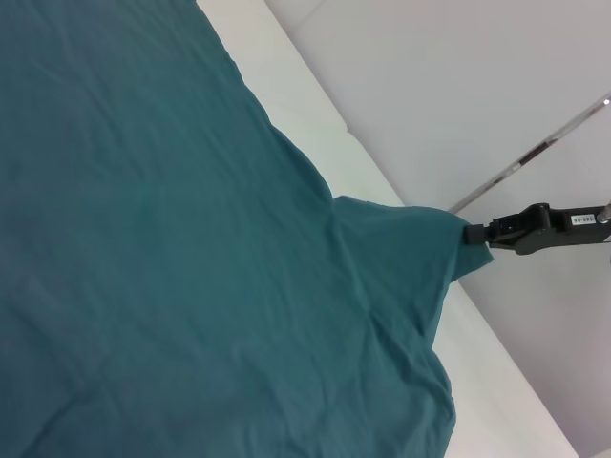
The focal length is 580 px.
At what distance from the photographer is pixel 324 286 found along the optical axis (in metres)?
0.46

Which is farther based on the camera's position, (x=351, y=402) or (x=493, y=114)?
(x=493, y=114)

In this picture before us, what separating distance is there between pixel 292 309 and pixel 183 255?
95 millimetres

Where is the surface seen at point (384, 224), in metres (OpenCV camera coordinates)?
(0.082, -0.008, 0.558)

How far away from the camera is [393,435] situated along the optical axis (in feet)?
1.30

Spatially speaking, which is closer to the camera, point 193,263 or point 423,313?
point 193,263

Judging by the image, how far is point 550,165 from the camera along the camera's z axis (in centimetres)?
74.5

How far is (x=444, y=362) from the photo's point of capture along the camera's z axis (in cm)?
57.2

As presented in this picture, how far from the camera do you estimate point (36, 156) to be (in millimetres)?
300

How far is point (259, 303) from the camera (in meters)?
0.38

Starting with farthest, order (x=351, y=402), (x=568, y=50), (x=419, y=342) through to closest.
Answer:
(x=568, y=50) → (x=419, y=342) → (x=351, y=402)

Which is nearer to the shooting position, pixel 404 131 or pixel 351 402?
pixel 351 402

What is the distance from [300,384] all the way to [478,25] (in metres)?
0.61

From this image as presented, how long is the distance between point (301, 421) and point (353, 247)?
22.5 cm

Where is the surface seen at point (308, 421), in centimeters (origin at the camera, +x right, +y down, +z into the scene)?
(0.6, 10.9, 33.8)

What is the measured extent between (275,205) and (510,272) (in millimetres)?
432

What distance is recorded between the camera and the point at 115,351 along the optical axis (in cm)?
26.1

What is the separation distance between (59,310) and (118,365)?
35 mm

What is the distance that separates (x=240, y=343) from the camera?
0.33m

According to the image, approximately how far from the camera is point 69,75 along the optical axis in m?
0.37

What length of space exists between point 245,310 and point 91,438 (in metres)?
0.14

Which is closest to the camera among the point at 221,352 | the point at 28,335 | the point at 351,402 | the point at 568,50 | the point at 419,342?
the point at 28,335

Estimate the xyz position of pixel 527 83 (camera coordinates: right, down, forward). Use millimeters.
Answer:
(293, -192, 754)
